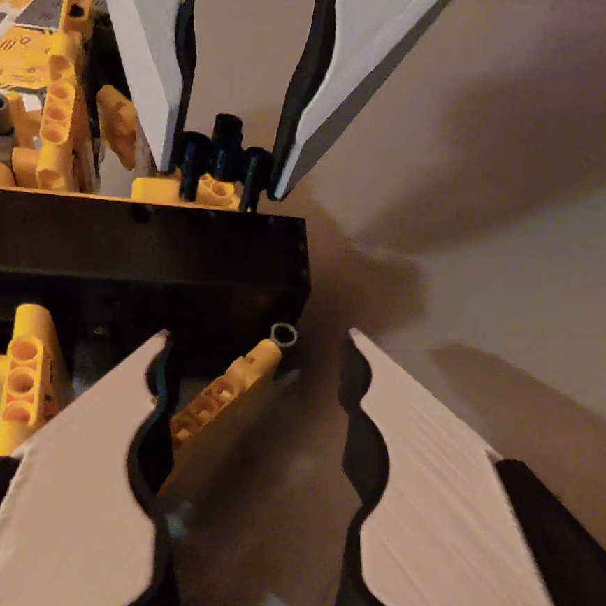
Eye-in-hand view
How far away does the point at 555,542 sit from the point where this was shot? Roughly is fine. Estimated at 8 cm.
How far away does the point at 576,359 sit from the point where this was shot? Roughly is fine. Estimated at 19 cm.
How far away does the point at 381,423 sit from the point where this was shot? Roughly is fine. Estimated at 10 cm.
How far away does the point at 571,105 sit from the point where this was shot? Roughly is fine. Estimated at 27 cm.
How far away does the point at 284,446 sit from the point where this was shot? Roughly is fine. Estimated at 18 cm.
